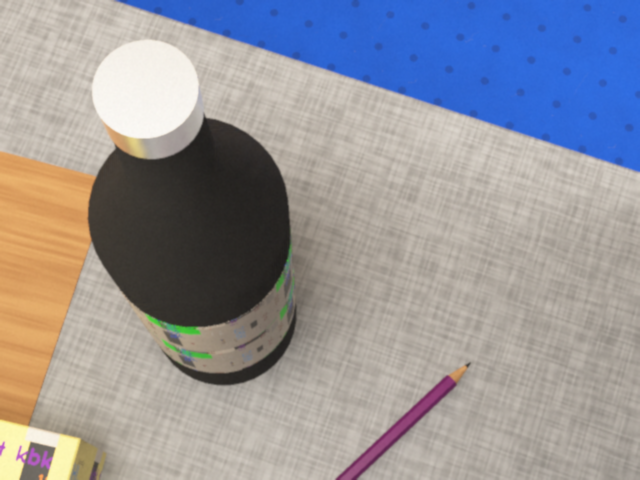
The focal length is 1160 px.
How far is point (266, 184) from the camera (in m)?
0.425
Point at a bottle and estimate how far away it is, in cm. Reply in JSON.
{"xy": [191, 220], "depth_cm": 39.2}
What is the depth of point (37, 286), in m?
0.621
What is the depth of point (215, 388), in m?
0.608
